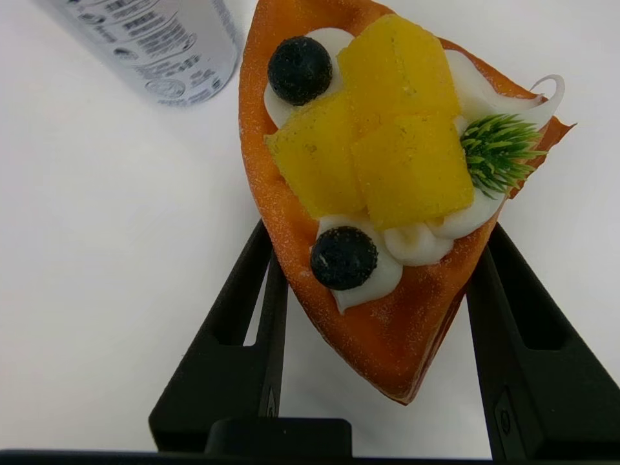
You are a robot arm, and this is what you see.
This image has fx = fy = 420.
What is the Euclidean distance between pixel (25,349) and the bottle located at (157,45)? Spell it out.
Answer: Fourteen centimetres
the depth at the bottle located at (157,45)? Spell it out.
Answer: Thirteen centimetres
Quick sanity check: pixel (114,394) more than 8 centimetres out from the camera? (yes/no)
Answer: Yes
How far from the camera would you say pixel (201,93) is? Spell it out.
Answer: Eighteen centimetres
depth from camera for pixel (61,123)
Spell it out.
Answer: Twenty centimetres
